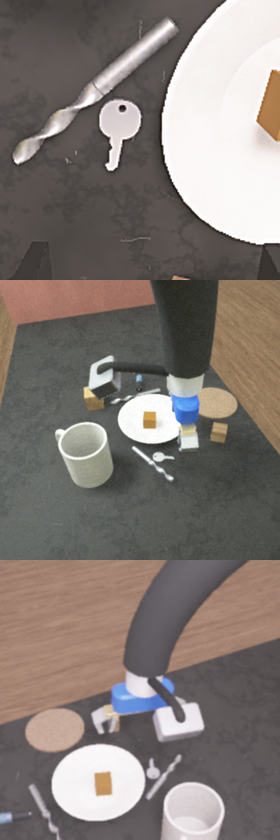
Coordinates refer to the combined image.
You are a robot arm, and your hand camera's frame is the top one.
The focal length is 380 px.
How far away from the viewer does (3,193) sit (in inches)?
8.11

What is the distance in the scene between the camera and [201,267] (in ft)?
0.774

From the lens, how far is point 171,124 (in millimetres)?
174

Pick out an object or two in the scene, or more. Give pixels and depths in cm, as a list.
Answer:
- key (118,125): 19.1 cm

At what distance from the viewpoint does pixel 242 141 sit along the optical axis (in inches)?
7.80

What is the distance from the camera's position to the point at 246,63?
18.2 cm

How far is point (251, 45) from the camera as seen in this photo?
0.578 feet

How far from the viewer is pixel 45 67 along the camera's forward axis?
0.180m
